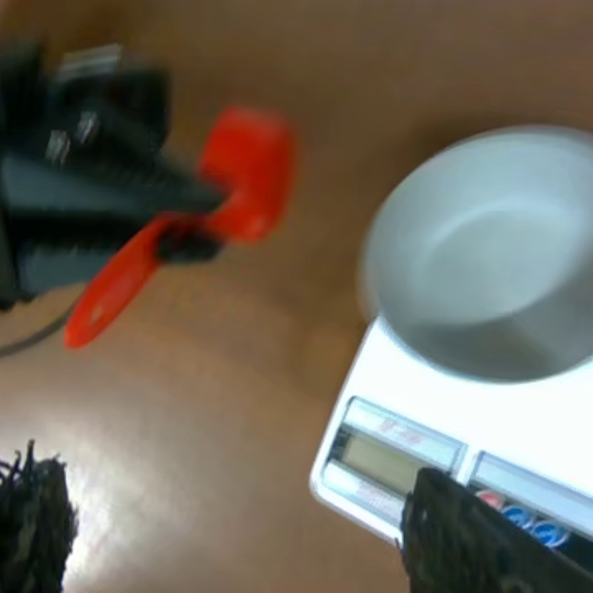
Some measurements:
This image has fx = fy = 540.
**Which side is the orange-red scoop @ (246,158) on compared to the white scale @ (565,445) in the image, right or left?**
left

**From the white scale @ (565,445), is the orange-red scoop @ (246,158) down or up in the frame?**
up

